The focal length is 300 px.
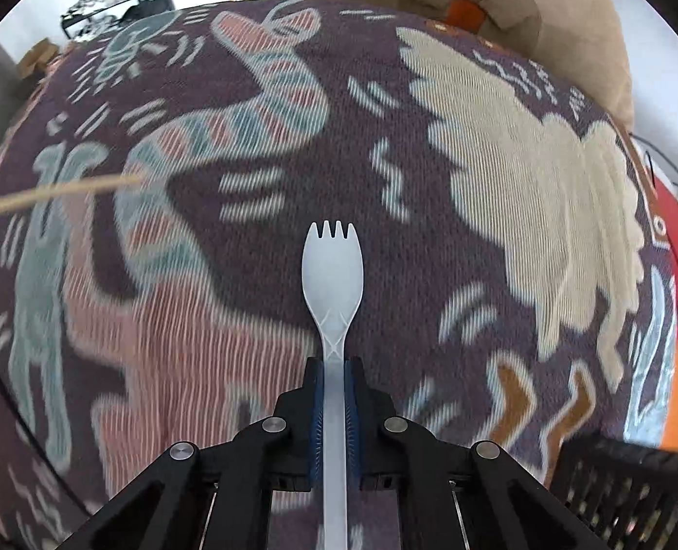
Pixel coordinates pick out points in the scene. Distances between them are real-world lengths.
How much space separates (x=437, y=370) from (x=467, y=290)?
0.04 m

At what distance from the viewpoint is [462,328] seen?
0.13m

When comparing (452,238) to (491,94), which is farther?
(491,94)

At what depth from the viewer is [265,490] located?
0.05m

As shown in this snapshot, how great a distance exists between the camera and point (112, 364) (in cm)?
11.5

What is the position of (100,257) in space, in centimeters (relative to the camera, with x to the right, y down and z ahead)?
(-12.9, -1.2, 12.5)

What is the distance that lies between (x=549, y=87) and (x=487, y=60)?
73mm

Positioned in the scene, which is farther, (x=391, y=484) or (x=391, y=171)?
(x=391, y=171)

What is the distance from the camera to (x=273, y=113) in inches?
5.93

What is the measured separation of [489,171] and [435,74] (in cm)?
8.5

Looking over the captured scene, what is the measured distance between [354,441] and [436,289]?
86 mm

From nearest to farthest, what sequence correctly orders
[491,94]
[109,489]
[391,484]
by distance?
[391,484]
[109,489]
[491,94]

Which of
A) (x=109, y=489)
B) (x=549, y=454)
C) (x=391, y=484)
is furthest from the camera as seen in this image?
(x=549, y=454)

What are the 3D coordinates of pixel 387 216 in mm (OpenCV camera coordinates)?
(23, -28, 143)

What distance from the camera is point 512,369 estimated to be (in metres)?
0.13

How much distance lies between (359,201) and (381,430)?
0.10 metres

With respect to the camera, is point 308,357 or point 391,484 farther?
point 308,357

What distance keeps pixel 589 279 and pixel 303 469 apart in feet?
0.66

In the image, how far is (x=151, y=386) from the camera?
0.377 feet

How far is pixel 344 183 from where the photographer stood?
14.4cm

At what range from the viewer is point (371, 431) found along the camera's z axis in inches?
2.86

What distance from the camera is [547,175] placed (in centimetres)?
16.2

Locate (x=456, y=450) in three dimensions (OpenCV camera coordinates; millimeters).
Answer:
(31, 46, 64)
